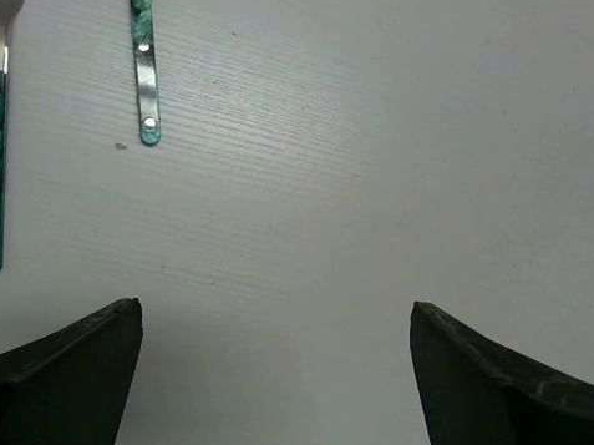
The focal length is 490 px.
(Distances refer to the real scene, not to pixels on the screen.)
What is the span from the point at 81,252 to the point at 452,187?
0.266 meters

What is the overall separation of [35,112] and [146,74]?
6.9 cm

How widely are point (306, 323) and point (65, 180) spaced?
184mm

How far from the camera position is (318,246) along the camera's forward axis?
0.346m

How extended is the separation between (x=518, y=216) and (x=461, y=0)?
16.9cm

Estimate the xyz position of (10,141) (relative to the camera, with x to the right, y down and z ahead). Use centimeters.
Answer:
(-16.8, -4.7, 28.6)

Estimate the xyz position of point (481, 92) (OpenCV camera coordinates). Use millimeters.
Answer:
(139, -97, 376)

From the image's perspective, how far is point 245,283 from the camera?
0.332 metres

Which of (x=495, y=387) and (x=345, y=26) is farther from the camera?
(x=345, y=26)

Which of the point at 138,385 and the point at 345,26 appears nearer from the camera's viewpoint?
the point at 138,385

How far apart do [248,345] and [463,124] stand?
22.8 cm

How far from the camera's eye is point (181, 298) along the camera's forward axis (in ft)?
1.049

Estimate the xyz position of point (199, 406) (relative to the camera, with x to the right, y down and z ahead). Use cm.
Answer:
(-6.7, 12.7, 32.8)

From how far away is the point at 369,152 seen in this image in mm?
353

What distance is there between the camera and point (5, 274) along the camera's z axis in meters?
0.288

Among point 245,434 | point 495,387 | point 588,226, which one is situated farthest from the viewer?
point 588,226

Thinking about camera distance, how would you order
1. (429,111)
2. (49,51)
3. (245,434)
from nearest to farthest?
(49,51) → (245,434) → (429,111)

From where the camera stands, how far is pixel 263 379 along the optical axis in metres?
0.340

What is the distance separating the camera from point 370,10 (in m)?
0.346

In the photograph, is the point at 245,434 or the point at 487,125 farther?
the point at 487,125

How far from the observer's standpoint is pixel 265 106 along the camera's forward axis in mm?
329

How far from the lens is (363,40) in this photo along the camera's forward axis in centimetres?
34.6

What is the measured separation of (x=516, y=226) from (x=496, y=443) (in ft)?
1.123
